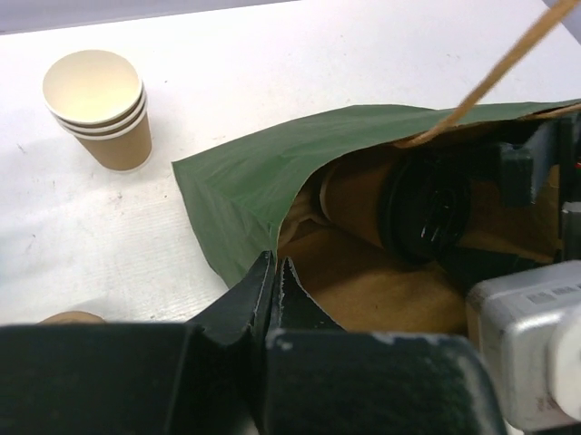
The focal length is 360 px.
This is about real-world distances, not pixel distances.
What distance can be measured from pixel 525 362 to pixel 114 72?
0.384 meters

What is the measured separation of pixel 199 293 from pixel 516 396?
0.324m

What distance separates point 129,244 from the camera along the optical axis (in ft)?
1.282

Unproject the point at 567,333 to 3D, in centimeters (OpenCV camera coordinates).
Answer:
(7.3, 2.9, 9.2)

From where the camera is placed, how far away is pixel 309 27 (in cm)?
56.2

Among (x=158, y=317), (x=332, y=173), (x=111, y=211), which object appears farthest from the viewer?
(x=111, y=211)

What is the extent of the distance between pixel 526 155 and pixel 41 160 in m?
0.476

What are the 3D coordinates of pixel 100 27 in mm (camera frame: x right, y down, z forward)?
(-270, -279, 506)

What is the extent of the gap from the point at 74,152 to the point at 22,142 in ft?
0.205

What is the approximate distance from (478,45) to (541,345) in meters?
0.658

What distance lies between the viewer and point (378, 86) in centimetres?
53.3

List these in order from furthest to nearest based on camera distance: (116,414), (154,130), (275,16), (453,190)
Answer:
(275,16)
(154,130)
(453,190)
(116,414)

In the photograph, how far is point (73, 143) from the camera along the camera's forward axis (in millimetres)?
429

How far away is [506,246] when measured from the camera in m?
0.228

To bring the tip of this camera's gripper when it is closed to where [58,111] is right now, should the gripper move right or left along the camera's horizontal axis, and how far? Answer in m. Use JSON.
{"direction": "left", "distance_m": 0.201}

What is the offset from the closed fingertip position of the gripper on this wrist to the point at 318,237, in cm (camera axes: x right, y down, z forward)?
(3.6, 0.0, 22.4)

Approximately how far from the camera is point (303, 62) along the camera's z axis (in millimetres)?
531

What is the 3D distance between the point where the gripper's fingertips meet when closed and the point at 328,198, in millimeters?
190

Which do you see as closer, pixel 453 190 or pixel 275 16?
pixel 453 190

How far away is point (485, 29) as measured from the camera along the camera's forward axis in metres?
0.622

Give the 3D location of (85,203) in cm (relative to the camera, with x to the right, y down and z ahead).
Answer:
(-23.0, -2.1, 40.2)

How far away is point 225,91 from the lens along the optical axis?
0.491 meters

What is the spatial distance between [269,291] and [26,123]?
477 mm

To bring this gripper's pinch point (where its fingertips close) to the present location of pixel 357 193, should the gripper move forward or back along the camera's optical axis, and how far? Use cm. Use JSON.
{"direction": "forward", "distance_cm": 13.2}

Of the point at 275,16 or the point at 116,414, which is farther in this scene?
the point at 275,16

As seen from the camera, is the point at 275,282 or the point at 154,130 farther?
the point at 154,130

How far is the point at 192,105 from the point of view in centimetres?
47.4
